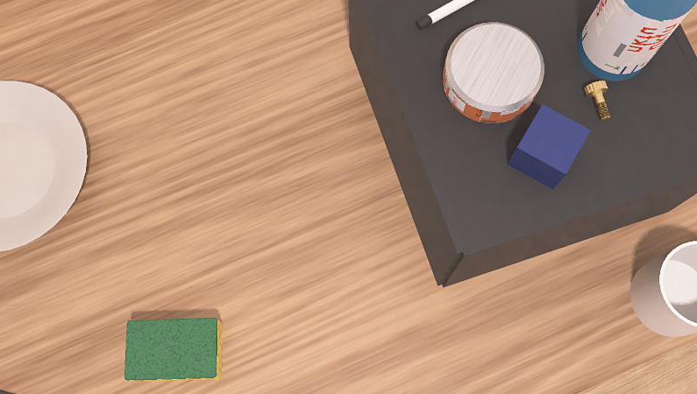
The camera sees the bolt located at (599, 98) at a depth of 0.69 meters.
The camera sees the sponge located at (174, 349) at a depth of 0.78 meters.
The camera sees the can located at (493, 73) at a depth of 0.67 meters.
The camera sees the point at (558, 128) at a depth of 0.65 meters.
